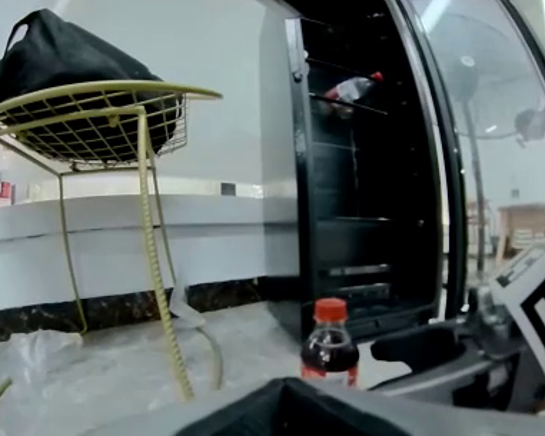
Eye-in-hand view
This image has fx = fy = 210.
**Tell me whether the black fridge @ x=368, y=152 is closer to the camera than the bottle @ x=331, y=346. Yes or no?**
no

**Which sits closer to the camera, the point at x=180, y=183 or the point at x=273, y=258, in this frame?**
point at x=273, y=258

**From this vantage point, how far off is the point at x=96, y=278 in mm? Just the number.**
493

